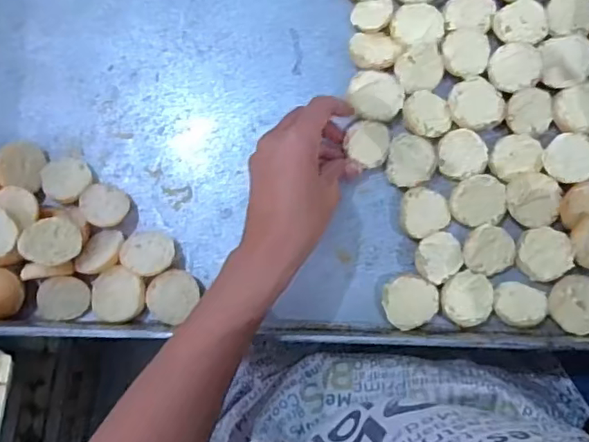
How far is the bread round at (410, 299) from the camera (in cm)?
43.7
